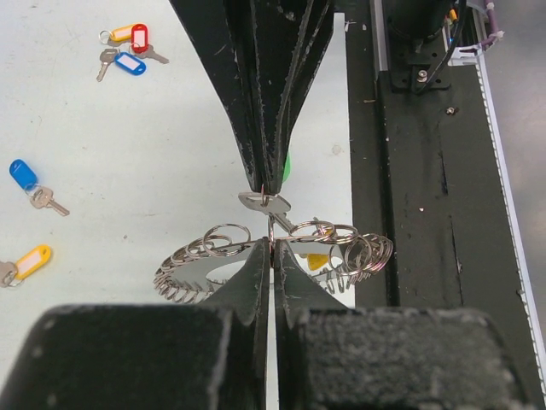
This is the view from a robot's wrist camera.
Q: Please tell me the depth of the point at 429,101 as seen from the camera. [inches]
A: 15.8 in
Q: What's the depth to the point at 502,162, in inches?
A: 14.6 in
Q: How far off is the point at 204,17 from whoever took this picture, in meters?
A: 0.099 m
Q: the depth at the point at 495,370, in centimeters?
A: 3.1 cm
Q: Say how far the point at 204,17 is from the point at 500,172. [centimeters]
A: 38.4 cm
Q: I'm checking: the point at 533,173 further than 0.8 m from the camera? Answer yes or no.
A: No
